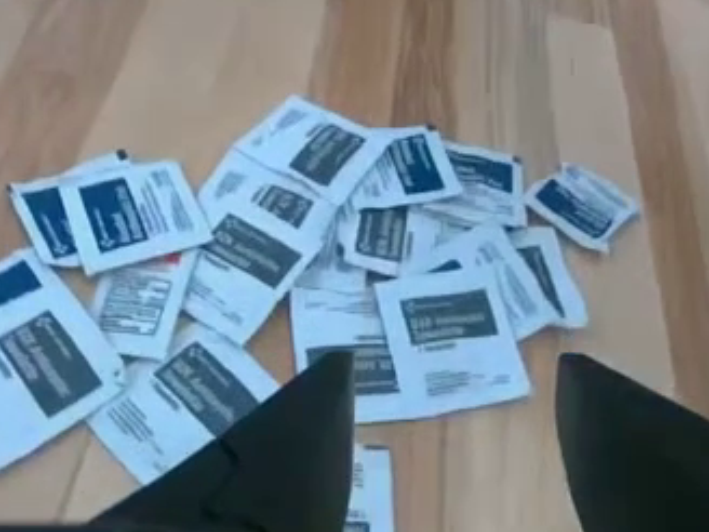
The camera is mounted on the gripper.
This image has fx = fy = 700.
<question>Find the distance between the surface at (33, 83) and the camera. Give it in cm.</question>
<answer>32.3 centimetres, roughly.</answer>
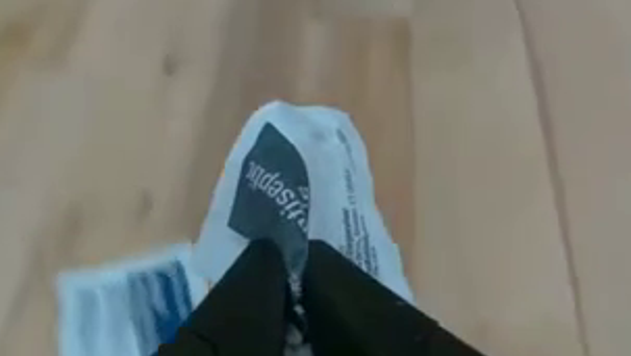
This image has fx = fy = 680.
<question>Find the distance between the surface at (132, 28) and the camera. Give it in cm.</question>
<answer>30.9 centimetres, roughly.</answer>
